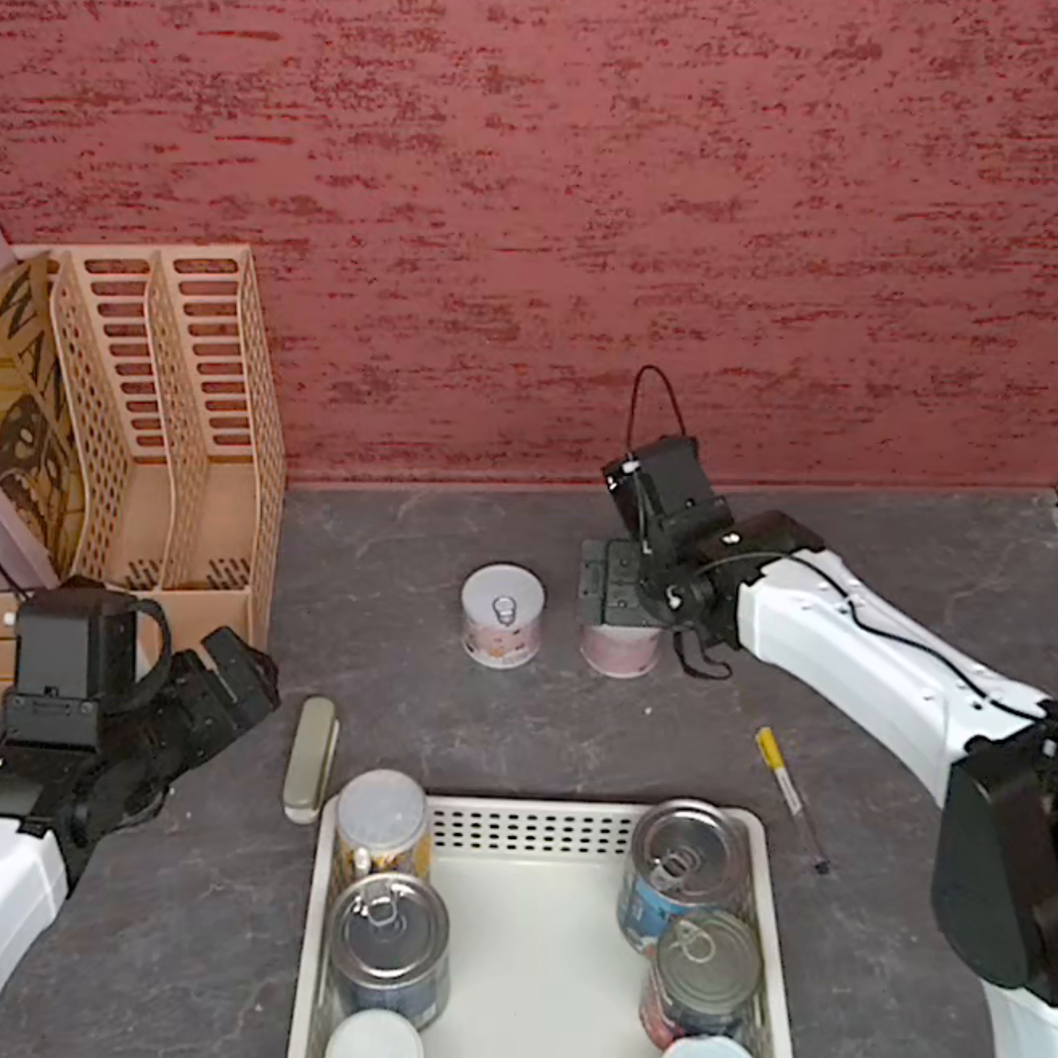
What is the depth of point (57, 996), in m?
0.892
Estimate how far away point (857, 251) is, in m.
1.048
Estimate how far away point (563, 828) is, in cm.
92.3
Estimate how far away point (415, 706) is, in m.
1.059
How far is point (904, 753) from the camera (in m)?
0.607
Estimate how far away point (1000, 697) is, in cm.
57.5
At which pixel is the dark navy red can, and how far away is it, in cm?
(709, 980), 79.8 cm
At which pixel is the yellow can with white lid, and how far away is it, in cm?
(381, 827), 82.7 cm
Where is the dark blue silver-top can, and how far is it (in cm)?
(386, 926), 81.5 cm
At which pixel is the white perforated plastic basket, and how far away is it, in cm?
(539, 1049), 87.6 cm
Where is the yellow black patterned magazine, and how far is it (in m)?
(10, 381), 1.015 m
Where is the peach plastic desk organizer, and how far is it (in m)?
(182, 343), 1.116 m
